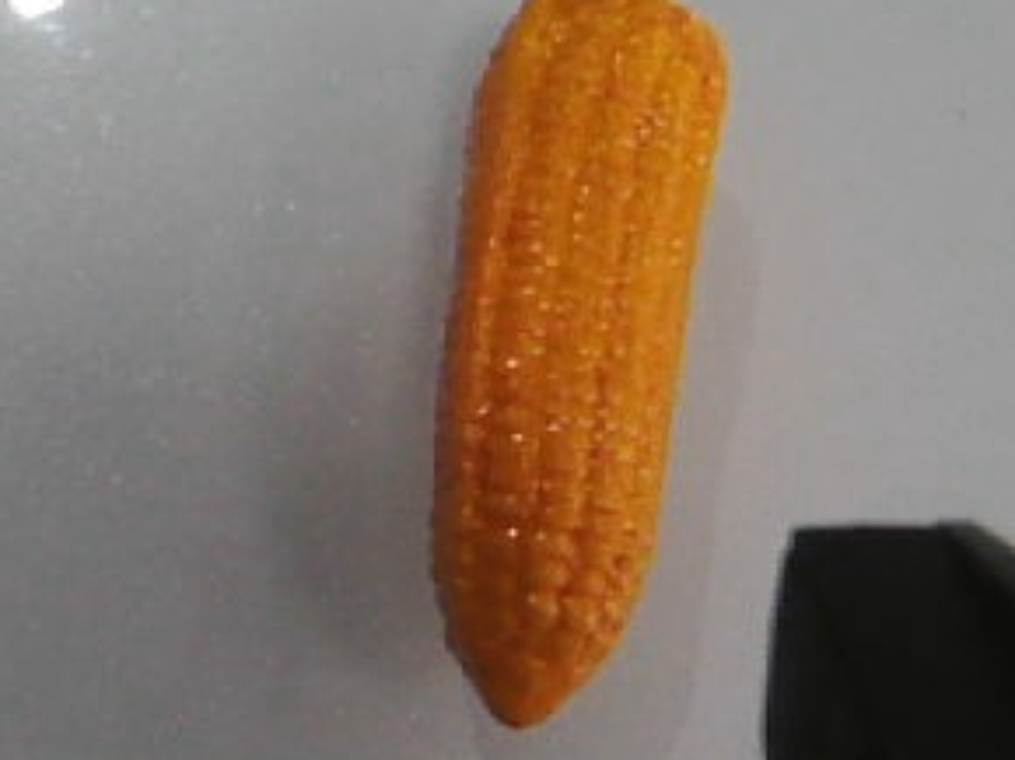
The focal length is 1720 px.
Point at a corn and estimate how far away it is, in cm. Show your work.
Location: (596, 117)
Endpoints: (448, 331), (676, 367)
Size in the image = sqrt((676 - 448)^2 + (367 - 331)^2) = 231 px
Actual size: about 4.0 cm
Depth = focal length * actual size / size in the image = 1720 * 4.0 / 231 = 29.8 cm
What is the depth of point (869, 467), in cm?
32.3
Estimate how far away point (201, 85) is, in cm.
36.0
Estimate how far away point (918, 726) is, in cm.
9.2
